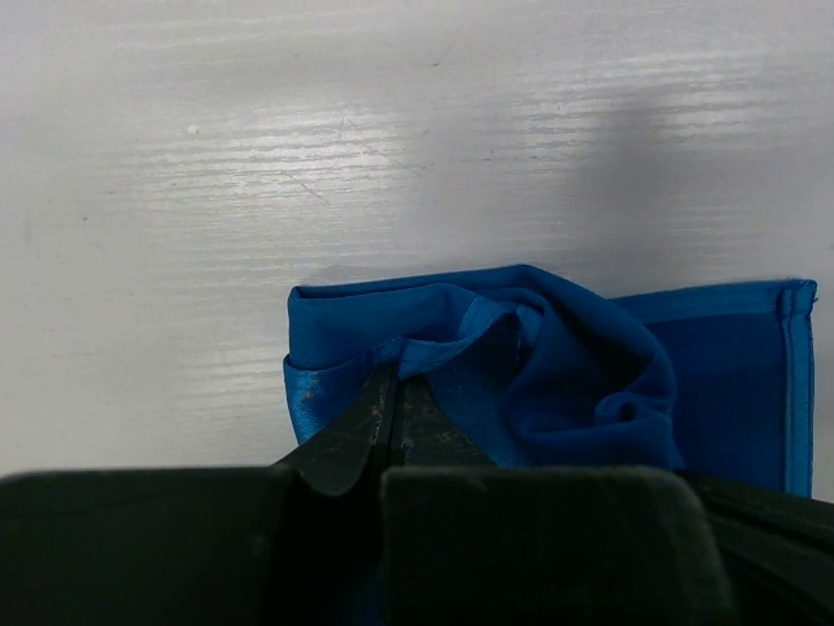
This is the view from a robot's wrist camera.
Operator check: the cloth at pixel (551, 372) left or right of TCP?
Right
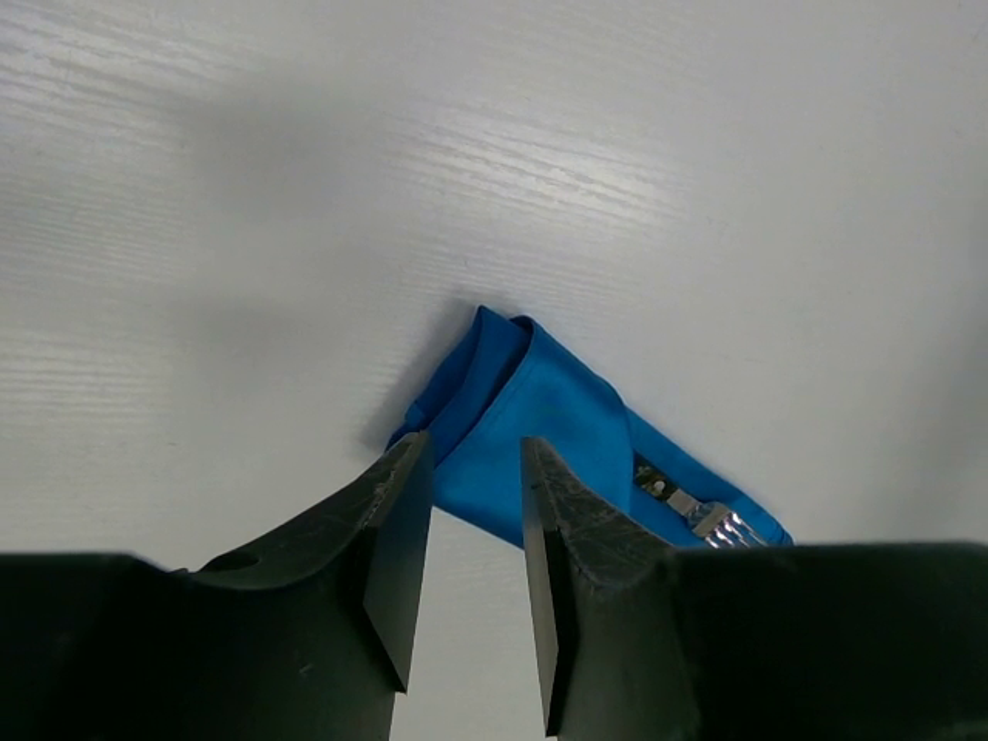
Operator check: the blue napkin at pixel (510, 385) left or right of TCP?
Right
